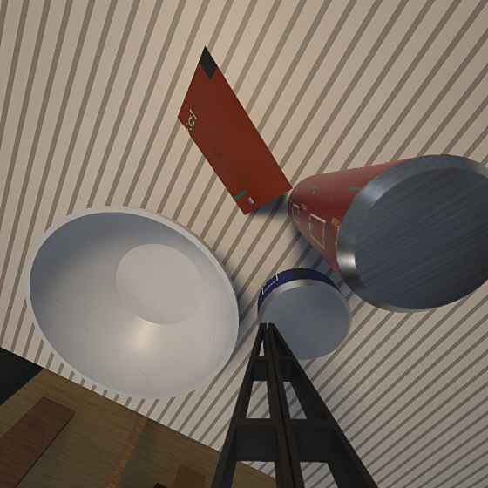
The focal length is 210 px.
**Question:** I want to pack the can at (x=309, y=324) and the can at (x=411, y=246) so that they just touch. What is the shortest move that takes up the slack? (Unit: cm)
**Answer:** about 3.4 centimeters

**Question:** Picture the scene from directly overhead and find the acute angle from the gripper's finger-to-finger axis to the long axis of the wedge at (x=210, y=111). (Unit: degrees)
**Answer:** about 55 degrees

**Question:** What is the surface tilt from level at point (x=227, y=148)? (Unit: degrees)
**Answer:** about 45 degrees

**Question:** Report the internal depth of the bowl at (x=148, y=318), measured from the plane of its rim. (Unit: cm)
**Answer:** about 5.2 centimeters

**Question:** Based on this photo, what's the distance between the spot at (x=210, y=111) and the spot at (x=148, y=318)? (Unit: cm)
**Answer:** about 21.2 centimeters

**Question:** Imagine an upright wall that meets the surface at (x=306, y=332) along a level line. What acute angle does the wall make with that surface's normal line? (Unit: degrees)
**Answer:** about 0 degrees

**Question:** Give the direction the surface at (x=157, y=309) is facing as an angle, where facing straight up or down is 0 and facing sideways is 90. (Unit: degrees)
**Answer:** about 0 degrees

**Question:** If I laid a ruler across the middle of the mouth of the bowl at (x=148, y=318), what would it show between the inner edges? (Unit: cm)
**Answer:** about 16.9 centimeters

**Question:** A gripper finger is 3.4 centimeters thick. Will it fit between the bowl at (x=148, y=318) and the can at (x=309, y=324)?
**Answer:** no

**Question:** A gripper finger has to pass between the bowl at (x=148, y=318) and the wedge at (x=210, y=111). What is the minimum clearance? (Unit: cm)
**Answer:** about 4.9 centimeters

